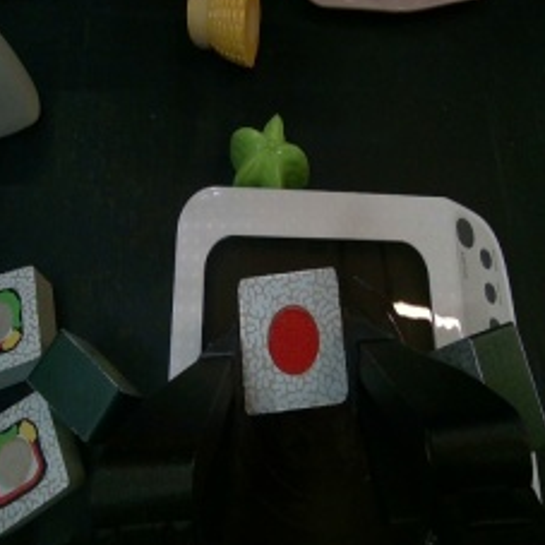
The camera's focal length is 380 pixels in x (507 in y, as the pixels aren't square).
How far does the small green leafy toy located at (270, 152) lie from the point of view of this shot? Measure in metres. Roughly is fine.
approximately 0.20 m

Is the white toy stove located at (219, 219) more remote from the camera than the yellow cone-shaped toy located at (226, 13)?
no

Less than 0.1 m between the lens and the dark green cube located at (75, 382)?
no

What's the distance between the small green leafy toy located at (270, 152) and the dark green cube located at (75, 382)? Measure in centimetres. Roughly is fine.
approximately 13 cm

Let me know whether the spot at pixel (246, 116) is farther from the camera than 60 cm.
no

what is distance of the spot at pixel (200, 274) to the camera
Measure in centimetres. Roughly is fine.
approximately 18 cm

